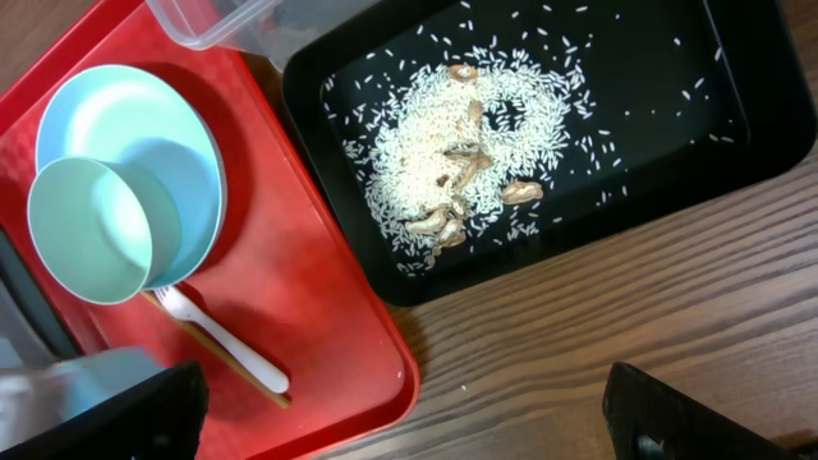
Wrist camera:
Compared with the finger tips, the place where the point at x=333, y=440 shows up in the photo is lower.
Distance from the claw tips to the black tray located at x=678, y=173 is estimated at 25.8cm.
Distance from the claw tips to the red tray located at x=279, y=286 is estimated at 27.8cm.
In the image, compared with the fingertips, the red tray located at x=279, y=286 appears higher.
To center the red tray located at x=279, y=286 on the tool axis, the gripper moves 10.8cm to the left and 11.9cm down.
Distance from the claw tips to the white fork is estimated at 34.3cm.
